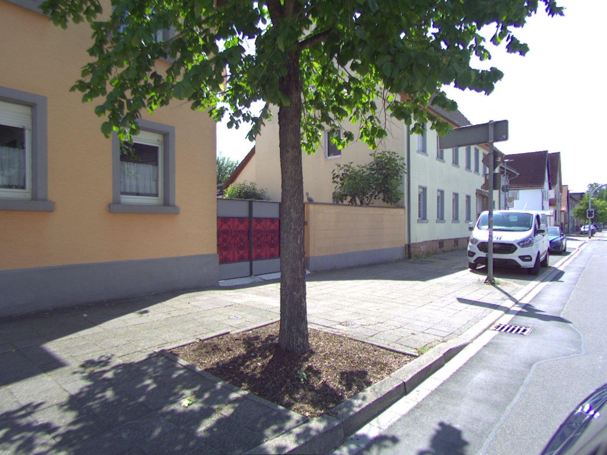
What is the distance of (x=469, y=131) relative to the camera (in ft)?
33.3

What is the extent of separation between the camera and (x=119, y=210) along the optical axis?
6.28m

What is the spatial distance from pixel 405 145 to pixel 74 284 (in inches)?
518

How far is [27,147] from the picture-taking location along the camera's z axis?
17.6 feet

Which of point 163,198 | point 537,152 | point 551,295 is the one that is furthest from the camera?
point 537,152

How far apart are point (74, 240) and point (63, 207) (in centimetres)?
54

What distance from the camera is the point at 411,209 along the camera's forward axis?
625 inches

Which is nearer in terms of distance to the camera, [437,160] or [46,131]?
[46,131]

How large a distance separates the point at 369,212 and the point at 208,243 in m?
7.03

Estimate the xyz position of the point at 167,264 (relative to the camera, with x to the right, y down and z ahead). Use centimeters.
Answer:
(-261, 67, 708)

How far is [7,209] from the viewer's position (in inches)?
201

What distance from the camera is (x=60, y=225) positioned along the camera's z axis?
5.62 m

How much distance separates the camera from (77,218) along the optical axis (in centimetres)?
583

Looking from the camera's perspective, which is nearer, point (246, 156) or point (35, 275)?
point (35, 275)

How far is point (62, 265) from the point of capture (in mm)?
5641

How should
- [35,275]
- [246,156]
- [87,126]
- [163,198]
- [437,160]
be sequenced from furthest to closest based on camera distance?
[246,156] → [437,160] → [163,198] → [87,126] → [35,275]

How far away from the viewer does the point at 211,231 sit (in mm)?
8033

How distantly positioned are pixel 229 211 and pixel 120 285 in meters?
2.97

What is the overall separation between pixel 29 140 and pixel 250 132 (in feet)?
11.1

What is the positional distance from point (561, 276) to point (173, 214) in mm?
11194

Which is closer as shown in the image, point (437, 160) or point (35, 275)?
point (35, 275)

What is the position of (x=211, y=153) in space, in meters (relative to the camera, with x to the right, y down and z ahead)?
(-1.98, -1.54, 8.03)

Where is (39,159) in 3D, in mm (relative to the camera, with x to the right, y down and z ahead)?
(-3903, -960, 5353)
